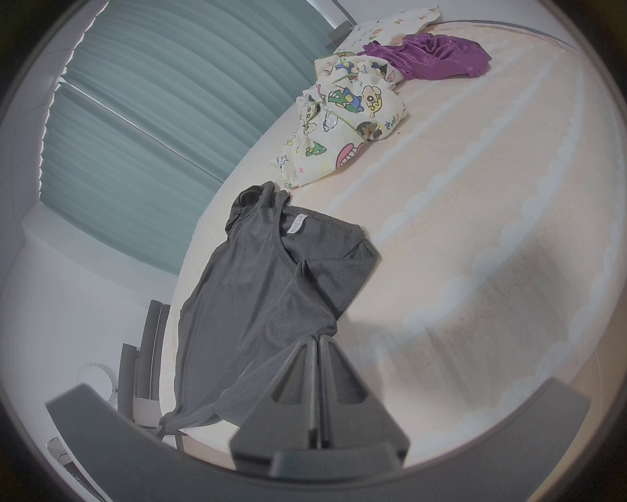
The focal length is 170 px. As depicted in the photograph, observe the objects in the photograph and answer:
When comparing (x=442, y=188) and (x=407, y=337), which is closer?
(x=407, y=337)

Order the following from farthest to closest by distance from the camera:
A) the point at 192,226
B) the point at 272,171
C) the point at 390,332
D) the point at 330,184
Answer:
the point at 192,226 > the point at 272,171 > the point at 330,184 > the point at 390,332

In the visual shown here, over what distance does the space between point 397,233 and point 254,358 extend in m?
0.19

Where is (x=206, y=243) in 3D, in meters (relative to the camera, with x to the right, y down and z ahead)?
(-0.427, -0.032, 0.611)

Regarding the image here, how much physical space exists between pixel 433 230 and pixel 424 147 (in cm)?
10.5

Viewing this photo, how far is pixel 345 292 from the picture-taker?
0.455 feet

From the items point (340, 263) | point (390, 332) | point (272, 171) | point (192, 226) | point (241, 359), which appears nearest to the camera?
point (390, 332)

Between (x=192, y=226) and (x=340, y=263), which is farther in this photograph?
(x=192, y=226)

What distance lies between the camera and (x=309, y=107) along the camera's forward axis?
25.6 cm

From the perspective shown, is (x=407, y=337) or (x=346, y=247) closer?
(x=407, y=337)

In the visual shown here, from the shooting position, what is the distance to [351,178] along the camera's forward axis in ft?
0.66

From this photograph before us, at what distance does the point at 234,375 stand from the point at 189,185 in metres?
1.84

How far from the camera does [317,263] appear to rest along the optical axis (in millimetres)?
152

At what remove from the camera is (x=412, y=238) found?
0.12 m

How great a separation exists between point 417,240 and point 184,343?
0.54 m

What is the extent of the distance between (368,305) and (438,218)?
89 mm

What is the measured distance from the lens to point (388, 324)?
0.11m

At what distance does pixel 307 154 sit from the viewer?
0.24 metres

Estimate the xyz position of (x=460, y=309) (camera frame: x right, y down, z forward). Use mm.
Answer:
(93, 36, 82)

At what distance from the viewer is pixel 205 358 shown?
0.25 meters

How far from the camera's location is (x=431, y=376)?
0.249 ft

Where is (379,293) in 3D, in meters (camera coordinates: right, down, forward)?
(0.051, 0.033, 0.124)

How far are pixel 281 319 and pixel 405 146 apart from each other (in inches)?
9.14
